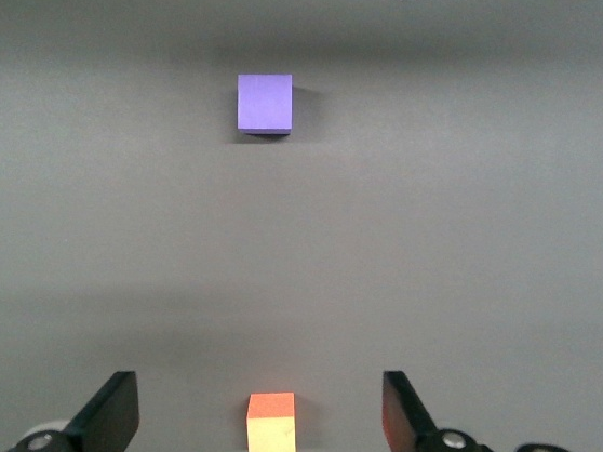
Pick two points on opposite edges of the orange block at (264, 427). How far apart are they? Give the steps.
Physical size ≈ 5.9 cm
Edge pixels: (248, 428), (294, 427)
Apparent size = √((294 - 248)² + (428 - 427)²) = 46 px
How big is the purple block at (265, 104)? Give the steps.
Physical size ≈ 6.3 cm
Edge pixels: (265, 75), (265, 133)
Apparent size = 133 - 75 = 58 px
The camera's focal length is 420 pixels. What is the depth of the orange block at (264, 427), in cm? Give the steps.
Distance from the camera = focal length × physical size / apparent size = 420 × 5.9 / 46 = 53.9 cm
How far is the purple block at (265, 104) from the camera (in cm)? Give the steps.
Distance from the camera = focal length × physical size / apparent size = 420 × 6.3 / 58 = 45.6 cm
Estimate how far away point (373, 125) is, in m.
0.523
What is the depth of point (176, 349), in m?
0.570
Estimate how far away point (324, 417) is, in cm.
58.2
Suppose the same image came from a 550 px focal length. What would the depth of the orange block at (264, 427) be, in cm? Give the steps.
Distance from the camera = focal length × physical size / apparent size = 550 × 5.9 / 46 = 70.5 cm
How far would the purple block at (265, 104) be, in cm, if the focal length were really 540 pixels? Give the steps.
Distance from the camera = focal length × physical size / apparent size = 540 × 6.3 / 58 = 58.7 cm
